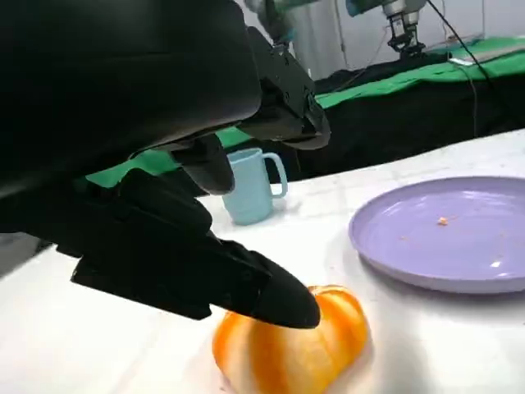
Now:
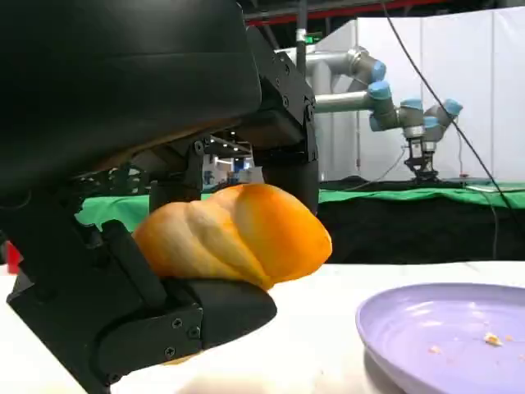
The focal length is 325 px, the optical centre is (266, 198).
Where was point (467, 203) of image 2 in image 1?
[447, 83]
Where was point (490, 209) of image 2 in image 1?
[470, 84]
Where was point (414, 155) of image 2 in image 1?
[397, 34]
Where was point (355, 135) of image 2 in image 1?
[335, 17]
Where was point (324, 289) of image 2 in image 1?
[325, 202]
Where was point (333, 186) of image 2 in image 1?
[321, 89]
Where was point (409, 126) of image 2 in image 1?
[388, 3]
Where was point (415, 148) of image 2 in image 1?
[397, 25]
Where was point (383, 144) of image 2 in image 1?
[365, 21]
